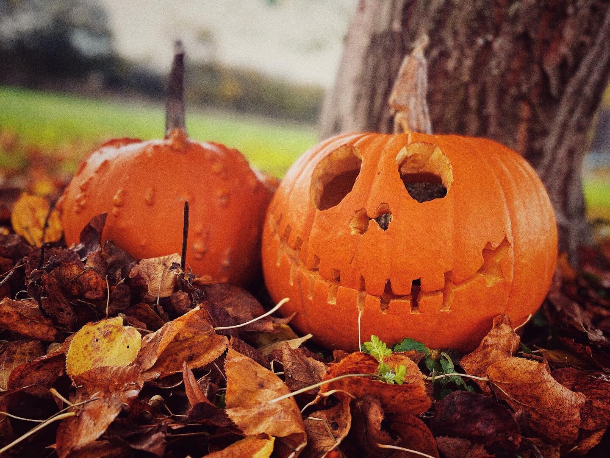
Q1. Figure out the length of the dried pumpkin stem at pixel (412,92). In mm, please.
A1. 89 millimeters

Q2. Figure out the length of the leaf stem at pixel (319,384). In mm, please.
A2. 67 millimeters

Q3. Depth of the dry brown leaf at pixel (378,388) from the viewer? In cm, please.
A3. 33.3 centimeters

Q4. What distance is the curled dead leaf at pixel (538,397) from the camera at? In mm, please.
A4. 366 millimeters

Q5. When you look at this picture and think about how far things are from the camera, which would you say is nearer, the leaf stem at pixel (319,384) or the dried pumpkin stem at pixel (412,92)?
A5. the leaf stem

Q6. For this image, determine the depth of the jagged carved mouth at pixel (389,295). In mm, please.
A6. 416 millimeters

